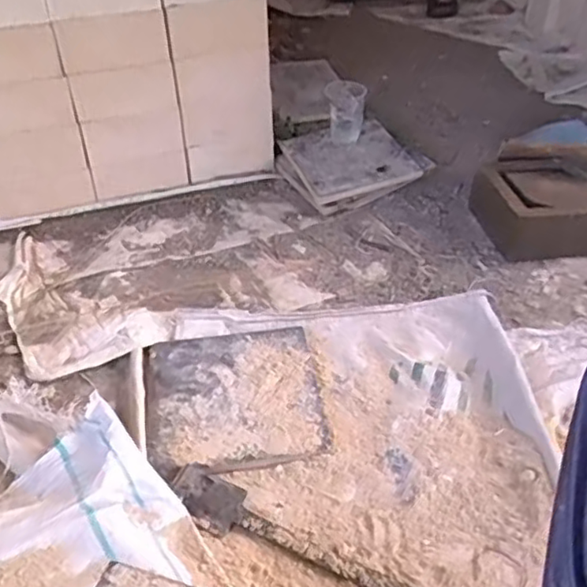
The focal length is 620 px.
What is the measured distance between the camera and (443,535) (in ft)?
2.47

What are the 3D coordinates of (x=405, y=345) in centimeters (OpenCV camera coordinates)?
(17.9, 8.3, 98.7)

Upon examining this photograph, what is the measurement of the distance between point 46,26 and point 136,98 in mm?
195

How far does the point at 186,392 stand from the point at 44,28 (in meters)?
0.66

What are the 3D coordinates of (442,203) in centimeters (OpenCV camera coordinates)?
(31.0, -18.6, 129.1)

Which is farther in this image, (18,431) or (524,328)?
(524,328)

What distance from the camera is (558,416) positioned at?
33.97 inches

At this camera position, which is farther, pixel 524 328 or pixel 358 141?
pixel 358 141

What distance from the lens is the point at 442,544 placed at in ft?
2.45

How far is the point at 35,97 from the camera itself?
111.3 centimetres

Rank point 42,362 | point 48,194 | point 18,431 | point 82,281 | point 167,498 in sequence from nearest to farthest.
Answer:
point 167,498 → point 18,431 → point 42,362 → point 82,281 → point 48,194

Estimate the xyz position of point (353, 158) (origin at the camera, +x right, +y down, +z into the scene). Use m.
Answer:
(0.126, -0.284, 1.309)

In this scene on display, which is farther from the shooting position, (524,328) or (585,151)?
(585,151)

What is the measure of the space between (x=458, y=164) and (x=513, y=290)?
1.264 ft

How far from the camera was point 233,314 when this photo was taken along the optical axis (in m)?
1.04

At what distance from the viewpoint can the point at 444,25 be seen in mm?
1872

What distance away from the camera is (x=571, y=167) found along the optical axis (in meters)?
1.21

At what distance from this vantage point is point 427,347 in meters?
0.99

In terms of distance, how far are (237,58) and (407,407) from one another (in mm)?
731

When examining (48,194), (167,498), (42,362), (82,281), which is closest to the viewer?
(167,498)

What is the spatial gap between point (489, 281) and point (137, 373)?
633 millimetres

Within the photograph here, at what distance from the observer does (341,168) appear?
130.5 cm

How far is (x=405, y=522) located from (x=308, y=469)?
0.14 metres
